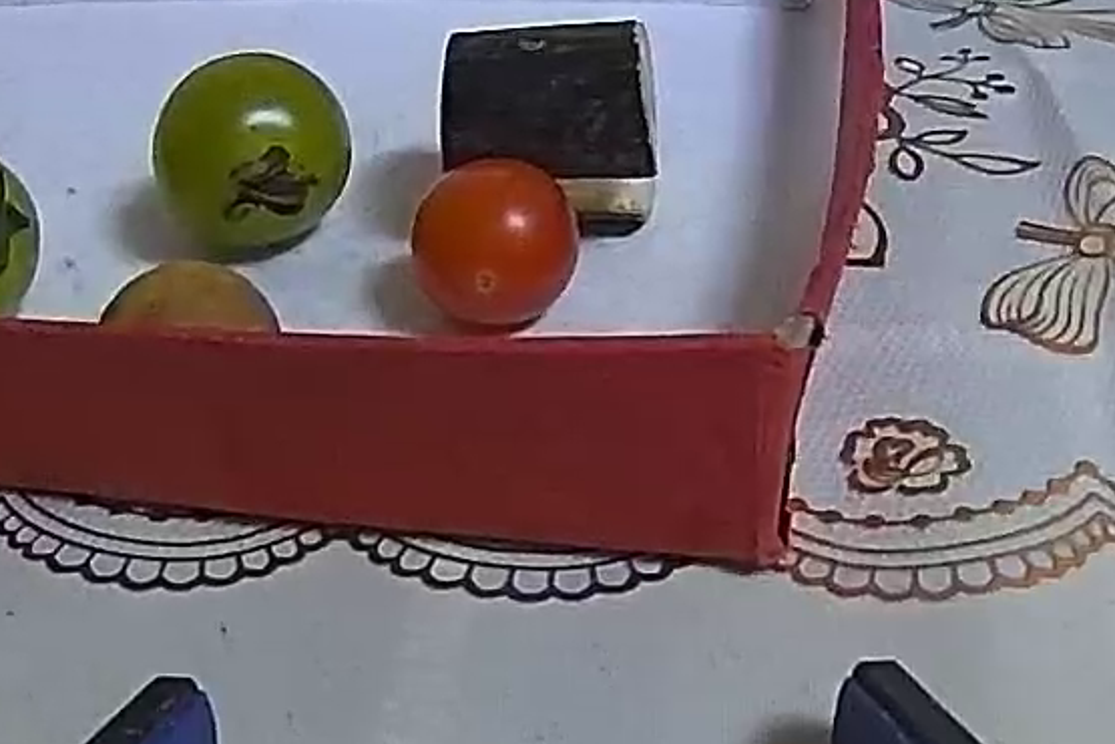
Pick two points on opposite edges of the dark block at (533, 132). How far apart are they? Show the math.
Actual size: about 3.5 cm
Opposite edges: (441, 138), (654, 126)
Apparent size = sqrt((654 - 441)^2 + (138 - 126)^2) = 213 px
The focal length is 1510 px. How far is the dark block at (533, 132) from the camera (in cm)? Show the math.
Distance from the camera = focal length * actual size / apparent size = 1510 * 3.5 / 213 = 24.8 cm
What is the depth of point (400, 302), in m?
0.250
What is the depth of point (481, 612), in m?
0.189
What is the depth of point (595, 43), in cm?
25.0
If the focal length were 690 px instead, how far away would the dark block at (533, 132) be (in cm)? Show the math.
Distance from the camera = focal length * actual size / apparent size = 690 * 3.5 / 213 = 11.3 cm
